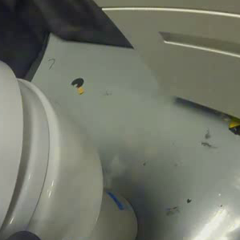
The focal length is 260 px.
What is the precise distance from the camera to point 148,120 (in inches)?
29.52

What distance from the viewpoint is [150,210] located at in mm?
612

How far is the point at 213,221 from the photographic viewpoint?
20.49 inches

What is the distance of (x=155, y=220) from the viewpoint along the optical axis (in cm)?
59.2

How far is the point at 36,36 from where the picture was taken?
4.049 feet

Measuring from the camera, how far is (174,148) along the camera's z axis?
2.211ft

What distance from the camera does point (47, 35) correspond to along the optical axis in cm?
123.3

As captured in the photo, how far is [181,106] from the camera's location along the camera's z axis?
0.72 meters
